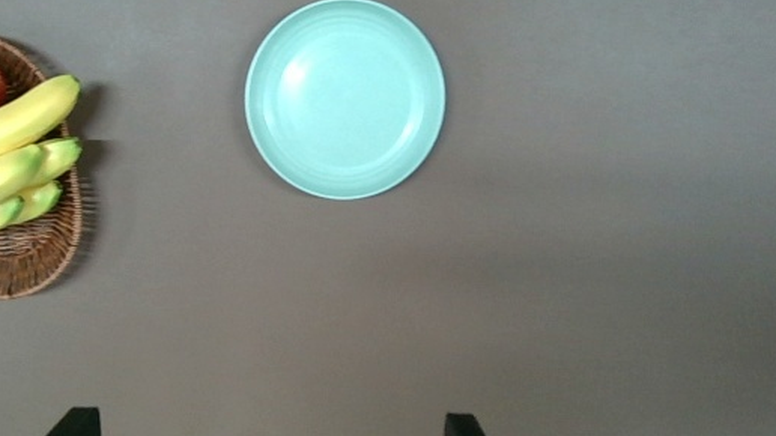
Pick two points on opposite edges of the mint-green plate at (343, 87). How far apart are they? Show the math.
Real size ≈ 19.9 cm
Edge pixels: (245, 98), (444, 98)
Apparent size = 444 − 245 = 199 px
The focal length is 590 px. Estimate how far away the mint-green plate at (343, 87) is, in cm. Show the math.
Distance = focal length × real size ÷ apparent size = 590 × 19.9 ÷ 199 = 59.0 cm
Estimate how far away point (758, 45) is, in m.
0.59
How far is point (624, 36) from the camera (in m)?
0.59
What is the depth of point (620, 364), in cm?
66.8
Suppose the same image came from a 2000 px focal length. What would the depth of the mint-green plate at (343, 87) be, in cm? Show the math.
Distance = focal length × real size ÷ apparent size = 2000 × 19.9 ÷ 199 = 200.0 cm
